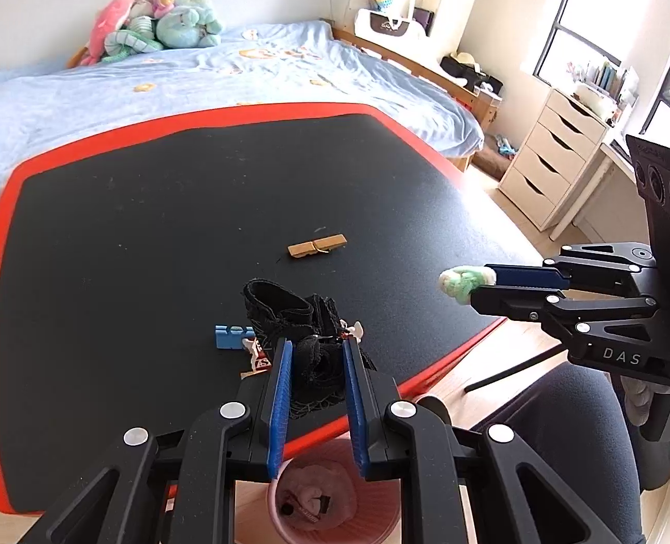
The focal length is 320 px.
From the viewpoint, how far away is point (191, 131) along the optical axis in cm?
42.1

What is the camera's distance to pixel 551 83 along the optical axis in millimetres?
1595

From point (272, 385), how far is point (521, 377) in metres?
1.005

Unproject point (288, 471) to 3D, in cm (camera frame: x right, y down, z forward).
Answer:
(-8.7, 39.9, 54.4)

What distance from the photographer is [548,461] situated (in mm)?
234

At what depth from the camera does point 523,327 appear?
3.180 ft

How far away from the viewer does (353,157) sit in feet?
1.498

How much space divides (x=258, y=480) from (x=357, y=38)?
168.3 cm

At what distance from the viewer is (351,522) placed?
472 mm

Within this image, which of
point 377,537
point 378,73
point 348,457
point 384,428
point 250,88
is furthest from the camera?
point 378,73

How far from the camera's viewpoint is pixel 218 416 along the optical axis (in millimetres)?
73

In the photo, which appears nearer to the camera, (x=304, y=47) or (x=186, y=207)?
(x=186, y=207)

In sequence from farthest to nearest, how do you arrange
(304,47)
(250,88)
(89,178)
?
(304,47) → (250,88) → (89,178)

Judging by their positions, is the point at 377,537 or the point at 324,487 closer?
the point at 377,537

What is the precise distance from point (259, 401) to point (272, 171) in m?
0.355

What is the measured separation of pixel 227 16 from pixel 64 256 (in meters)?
1.528

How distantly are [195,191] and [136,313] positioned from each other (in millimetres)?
170

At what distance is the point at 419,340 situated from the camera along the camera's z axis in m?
0.279

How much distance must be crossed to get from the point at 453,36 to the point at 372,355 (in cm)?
230.2

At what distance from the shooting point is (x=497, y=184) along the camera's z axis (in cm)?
161.0

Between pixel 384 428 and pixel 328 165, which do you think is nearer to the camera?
pixel 384 428

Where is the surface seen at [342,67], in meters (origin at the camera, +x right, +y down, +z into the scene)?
(0.040, -0.802, 1.069)

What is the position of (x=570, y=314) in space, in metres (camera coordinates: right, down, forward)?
(0.114, 0.020, 0.122)
